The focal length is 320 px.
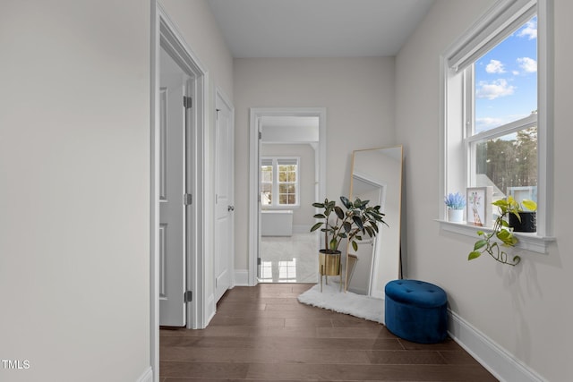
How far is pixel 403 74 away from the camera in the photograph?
351cm

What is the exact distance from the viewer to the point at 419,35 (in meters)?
3.08

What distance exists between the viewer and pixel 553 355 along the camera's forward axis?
1.50m

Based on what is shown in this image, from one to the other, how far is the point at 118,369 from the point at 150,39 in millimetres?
1558

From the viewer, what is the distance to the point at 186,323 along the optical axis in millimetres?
2580

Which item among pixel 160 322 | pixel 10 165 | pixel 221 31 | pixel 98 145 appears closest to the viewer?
pixel 10 165

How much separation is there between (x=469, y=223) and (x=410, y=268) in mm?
1228

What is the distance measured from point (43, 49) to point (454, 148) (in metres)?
2.58

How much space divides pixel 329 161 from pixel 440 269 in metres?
1.73

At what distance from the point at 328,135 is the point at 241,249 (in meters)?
1.72

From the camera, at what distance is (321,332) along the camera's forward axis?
250 cm

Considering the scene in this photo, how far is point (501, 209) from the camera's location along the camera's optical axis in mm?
1790

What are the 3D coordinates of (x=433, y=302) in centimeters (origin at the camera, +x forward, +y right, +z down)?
(229, 106, 81)

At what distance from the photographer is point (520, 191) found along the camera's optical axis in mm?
1885

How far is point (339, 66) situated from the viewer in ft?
12.6

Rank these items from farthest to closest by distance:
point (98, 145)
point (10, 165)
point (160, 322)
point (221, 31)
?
point (221, 31) → point (160, 322) → point (98, 145) → point (10, 165)

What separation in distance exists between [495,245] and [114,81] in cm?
216

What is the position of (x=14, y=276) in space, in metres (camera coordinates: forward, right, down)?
(0.85, -0.72, 0.23)

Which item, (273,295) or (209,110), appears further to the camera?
(273,295)

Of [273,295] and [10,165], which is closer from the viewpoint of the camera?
[10,165]

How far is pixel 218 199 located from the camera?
3.12 metres

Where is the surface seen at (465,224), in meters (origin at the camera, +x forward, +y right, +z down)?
(2.26, 1.27, 0.24)

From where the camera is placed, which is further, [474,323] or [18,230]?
[474,323]
